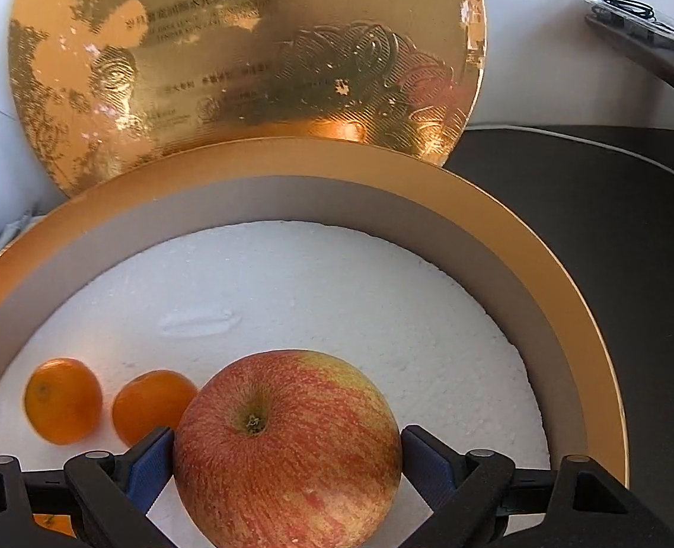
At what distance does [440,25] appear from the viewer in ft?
0.800

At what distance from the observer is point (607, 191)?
320mm

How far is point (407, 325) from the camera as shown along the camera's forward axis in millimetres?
225

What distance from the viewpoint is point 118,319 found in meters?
0.260

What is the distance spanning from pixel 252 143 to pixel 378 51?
0.331 ft

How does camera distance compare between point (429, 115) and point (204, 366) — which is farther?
point (429, 115)

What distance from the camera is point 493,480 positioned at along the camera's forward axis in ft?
0.250

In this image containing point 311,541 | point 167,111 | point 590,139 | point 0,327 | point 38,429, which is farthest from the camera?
point 590,139

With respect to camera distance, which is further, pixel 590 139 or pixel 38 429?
pixel 590 139

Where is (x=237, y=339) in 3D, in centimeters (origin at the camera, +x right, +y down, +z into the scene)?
(-5.5, 3.6, 23.7)

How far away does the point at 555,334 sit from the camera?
166 millimetres

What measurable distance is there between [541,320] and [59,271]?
0.980 feet

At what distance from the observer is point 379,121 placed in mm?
280

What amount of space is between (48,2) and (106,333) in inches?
10.14

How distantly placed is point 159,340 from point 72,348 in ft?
0.222

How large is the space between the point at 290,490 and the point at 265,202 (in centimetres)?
22.5

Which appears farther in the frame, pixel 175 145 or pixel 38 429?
pixel 175 145

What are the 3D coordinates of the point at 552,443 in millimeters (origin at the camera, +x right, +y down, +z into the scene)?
(96, 70, 165)

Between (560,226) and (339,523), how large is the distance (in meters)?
0.280

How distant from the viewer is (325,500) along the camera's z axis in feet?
0.294

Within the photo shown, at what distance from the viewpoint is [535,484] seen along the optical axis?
7.8 centimetres

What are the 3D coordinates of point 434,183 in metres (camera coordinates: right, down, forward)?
(0.051, -0.047, 0.222)

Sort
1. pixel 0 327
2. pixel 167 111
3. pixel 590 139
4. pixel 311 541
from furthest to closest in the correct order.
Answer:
pixel 590 139 → pixel 167 111 → pixel 0 327 → pixel 311 541
